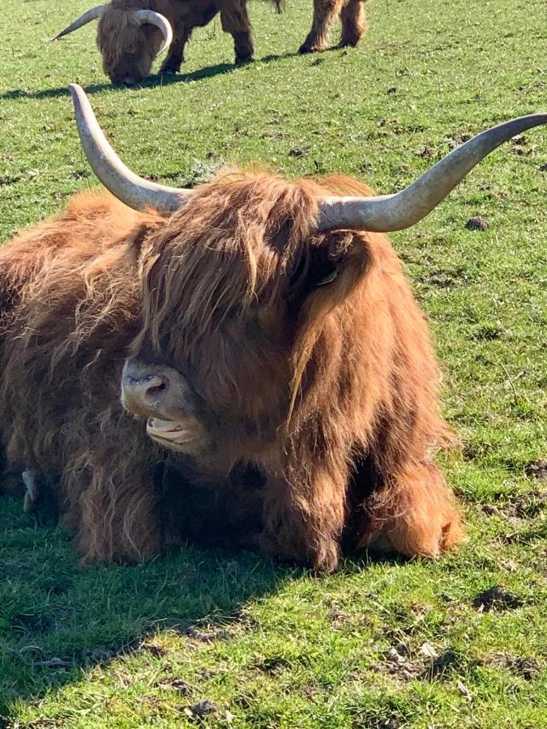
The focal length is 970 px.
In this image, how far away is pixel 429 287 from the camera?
22.1 ft

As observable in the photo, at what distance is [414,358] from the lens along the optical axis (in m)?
4.17

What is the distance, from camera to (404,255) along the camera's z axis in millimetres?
7254

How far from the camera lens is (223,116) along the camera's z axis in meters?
11.2

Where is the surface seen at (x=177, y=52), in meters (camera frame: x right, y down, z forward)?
(-1.45, -4.69, 14.59)

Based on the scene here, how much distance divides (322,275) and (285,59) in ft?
39.0

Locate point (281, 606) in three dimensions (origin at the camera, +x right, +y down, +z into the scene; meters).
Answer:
(0.03, 0.90, 3.62)

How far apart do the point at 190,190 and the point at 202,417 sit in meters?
0.97

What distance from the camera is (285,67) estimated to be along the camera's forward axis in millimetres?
13938

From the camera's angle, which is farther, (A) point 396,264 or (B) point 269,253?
(A) point 396,264

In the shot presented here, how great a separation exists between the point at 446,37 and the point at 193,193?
39.2ft

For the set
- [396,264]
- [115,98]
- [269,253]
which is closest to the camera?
[269,253]

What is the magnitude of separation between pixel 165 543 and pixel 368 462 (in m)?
0.92

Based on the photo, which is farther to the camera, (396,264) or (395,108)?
(395,108)

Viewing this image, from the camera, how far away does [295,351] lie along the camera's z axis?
3.44 metres

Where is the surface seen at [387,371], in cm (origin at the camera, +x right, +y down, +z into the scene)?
(46, 3, 393)

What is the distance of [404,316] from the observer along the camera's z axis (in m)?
4.18

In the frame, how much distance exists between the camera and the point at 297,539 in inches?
152

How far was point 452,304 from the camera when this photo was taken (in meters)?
6.48

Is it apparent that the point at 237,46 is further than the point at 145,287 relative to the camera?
Yes

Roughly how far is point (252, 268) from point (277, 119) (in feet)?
26.4

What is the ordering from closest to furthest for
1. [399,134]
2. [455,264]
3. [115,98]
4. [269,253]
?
[269,253] < [455,264] < [399,134] < [115,98]

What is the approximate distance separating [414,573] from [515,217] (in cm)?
469
